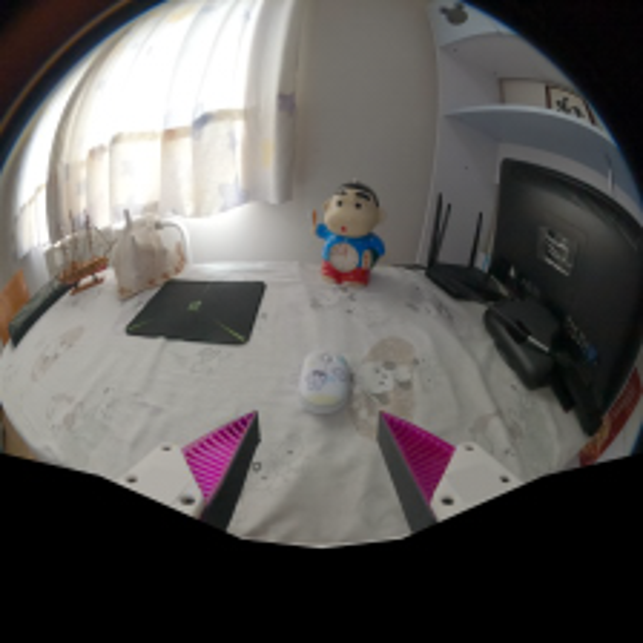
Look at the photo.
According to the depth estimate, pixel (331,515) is 18 cm from the camera.
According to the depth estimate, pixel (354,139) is 65 cm from the camera.
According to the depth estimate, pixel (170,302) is 44 cm from the camera.
